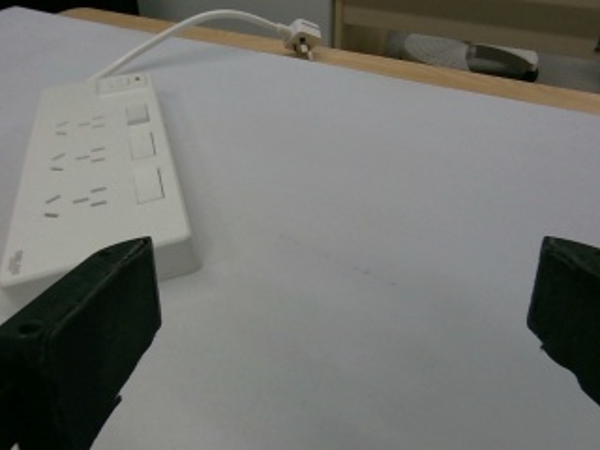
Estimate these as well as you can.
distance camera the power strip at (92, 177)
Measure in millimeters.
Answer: 234 mm
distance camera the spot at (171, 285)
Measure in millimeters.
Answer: 204 mm
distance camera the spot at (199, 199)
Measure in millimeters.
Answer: 254 mm
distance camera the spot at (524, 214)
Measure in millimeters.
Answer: 235 mm
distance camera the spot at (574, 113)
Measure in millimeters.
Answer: 321 mm
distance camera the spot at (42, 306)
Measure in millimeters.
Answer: 65 mm
